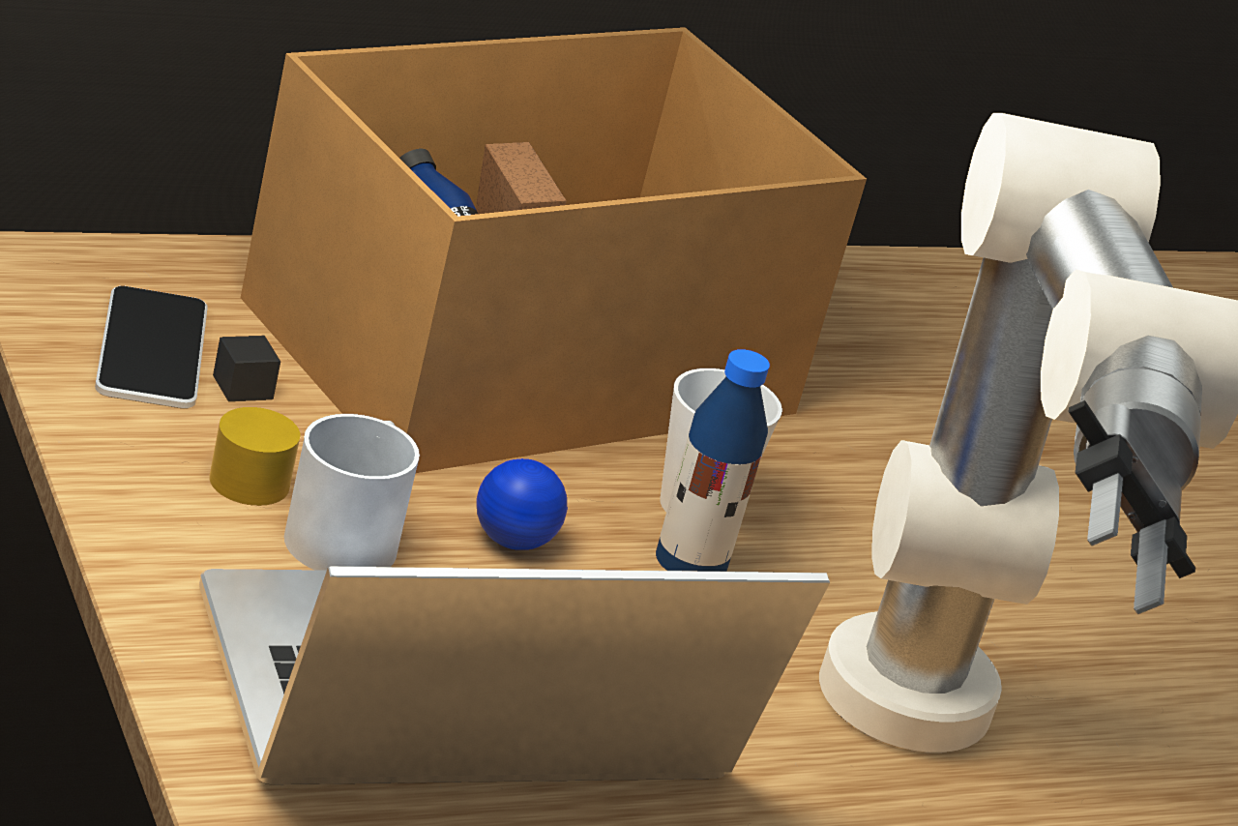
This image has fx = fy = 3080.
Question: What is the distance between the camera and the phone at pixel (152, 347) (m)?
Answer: 2.36 meters.

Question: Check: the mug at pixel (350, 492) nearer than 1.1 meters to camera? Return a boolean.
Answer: False

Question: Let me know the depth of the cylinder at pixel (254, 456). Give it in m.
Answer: 2.20 meters.

